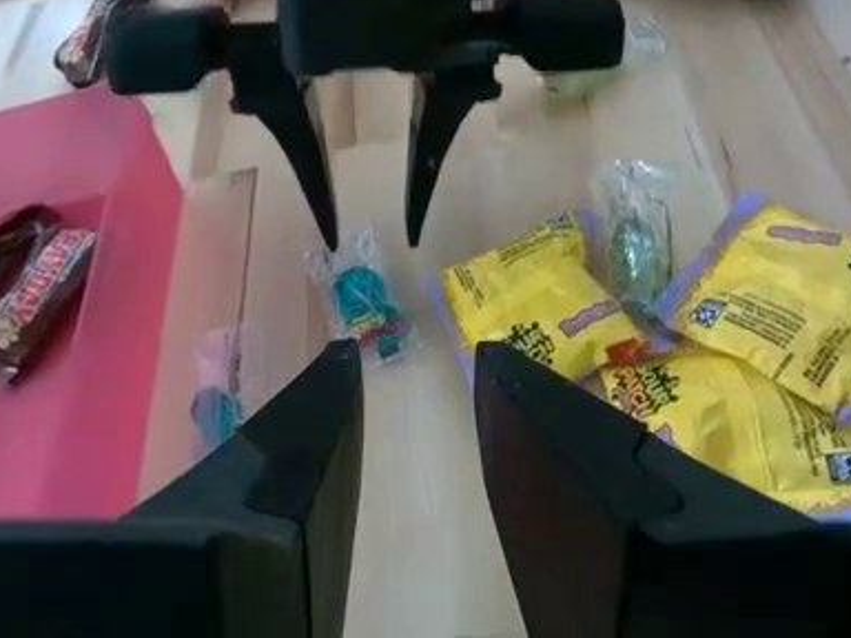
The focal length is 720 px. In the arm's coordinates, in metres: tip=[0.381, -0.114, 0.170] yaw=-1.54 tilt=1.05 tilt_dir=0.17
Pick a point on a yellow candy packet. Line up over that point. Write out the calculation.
Yellow candy packet: at (521, 297)
Spot straight below the gripper: (512, 617)
Offset right in the image ≈ 0.020 m
Offset up in the image ≈ 0.110 m
Image right, in the arm's axes = (cos(yaw), sin(yaw)) = (cos(-1.54), sin(-1.54)) = (0.031, -1.000)
Image up, in the arm's axes = (-sin(yaw), cos(yaw)) = (1.000, 0.031)
Move = offset right · image right + offset up · image up = 0.020 · (0.031, -1.000) + 0.110 · (1.000, 0.031) = (0.111, -0.017) m
Goal = tip + move = (0.381, -0.114) + (0.111, -0.017) = (0.492, -0.131) m
Distance to move = √(0.111² + (-0.017)²) = 0.112 m
Lined up to begin with (within 0.02 m)? 0.112 ≥ 0.02, so no
